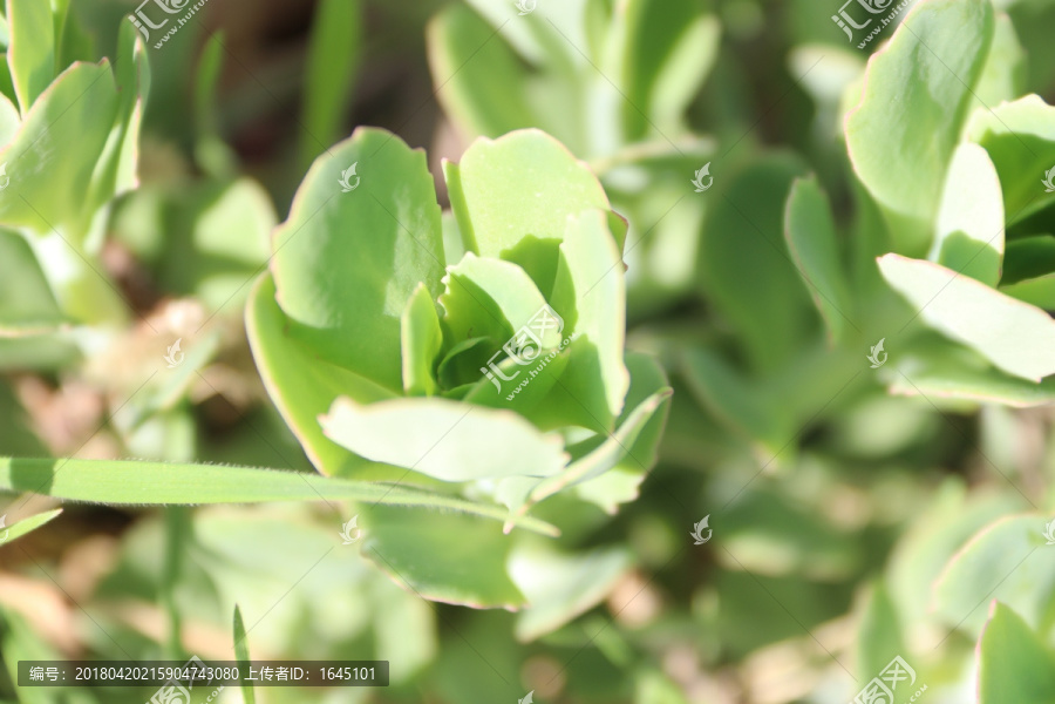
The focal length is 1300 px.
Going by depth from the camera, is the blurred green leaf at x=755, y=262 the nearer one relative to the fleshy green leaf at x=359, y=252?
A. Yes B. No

B

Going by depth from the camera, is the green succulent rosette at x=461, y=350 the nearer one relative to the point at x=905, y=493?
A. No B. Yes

B

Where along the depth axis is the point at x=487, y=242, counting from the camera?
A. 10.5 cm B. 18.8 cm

B

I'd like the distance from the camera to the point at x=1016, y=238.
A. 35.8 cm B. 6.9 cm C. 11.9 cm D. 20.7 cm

D

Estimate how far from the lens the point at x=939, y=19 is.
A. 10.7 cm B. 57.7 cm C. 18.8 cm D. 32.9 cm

C

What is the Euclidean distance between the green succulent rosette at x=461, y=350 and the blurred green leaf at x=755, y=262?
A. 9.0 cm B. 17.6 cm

A

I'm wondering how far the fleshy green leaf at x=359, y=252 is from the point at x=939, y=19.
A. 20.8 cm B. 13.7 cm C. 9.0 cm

C

